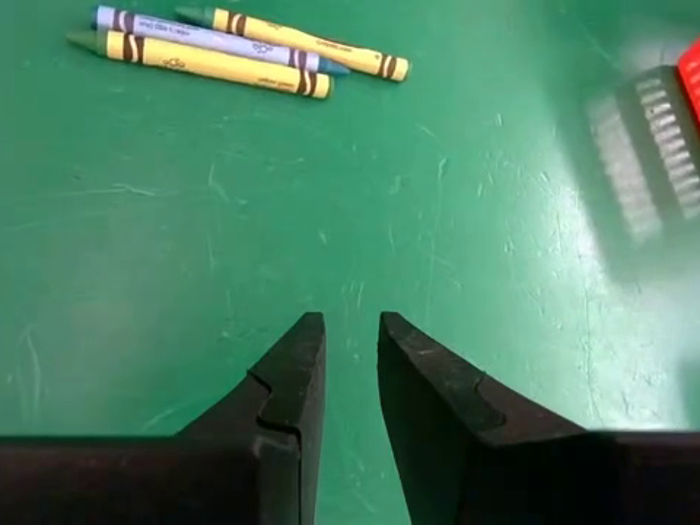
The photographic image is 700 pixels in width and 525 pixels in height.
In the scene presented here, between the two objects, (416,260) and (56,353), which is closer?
(56,353)

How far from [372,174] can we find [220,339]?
0.272 ft

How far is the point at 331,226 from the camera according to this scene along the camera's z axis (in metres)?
0.169

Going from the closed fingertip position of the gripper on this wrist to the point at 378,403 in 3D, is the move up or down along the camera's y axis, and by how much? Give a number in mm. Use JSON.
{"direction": "down", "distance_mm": 29}

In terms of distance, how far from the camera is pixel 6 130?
0.135 meters

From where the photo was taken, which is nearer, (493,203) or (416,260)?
(416,260)

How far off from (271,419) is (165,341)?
8.9 cm

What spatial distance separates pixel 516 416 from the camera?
65 millimetres

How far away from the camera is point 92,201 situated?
5.51 inches

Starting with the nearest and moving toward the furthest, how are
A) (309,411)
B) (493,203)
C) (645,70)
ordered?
(309,411) → (493,203) → (645,70)

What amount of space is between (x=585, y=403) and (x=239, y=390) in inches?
6.54

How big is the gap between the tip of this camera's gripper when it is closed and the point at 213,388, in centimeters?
5.7

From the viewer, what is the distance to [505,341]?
0.603ft

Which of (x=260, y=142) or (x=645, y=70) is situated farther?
(x=645, y=70)

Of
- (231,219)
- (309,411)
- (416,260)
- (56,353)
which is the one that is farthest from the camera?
(416,260)

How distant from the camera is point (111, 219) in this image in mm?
141

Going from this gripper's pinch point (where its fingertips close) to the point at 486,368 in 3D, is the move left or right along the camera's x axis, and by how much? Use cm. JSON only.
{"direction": "right", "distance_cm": 4.7}

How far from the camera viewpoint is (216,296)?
147mm

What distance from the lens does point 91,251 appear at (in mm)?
136

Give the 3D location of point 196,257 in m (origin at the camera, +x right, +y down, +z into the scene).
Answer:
(-0.049, -0.002, 0.148)

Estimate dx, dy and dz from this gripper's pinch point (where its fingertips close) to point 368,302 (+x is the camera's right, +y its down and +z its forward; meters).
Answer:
(0.003, -0.004, 0.057)

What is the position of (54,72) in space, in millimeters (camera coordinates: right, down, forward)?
(-95, -61, 145)

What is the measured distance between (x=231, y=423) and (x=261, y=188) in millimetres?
113

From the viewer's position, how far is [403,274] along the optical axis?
174 mm

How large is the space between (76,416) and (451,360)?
105 mm

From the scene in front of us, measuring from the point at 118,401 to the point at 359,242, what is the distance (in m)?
0.093

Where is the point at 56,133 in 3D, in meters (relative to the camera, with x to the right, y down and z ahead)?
(-0.092, -0.040, 0.141)
